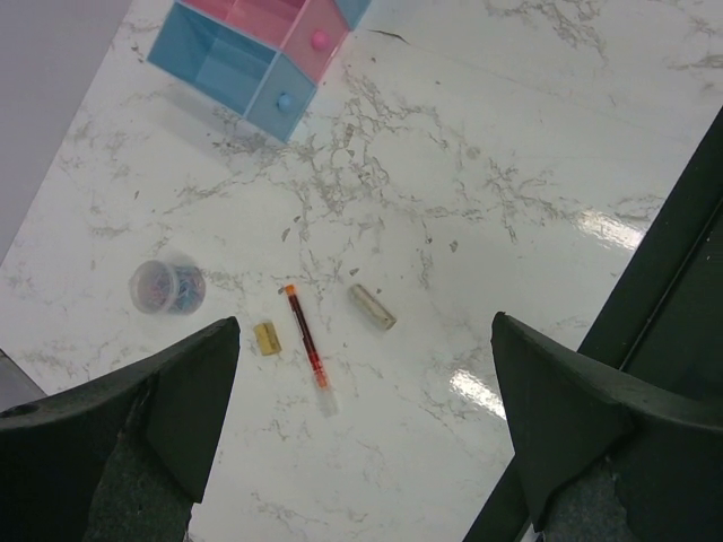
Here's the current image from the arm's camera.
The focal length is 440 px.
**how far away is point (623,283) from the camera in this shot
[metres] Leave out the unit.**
0.376

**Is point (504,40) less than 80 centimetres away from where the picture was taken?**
yes

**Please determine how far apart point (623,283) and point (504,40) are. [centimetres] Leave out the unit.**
25.9

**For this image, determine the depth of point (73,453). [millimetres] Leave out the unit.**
67

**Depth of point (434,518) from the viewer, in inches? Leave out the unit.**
15.9

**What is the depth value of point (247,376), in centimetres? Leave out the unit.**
48.1

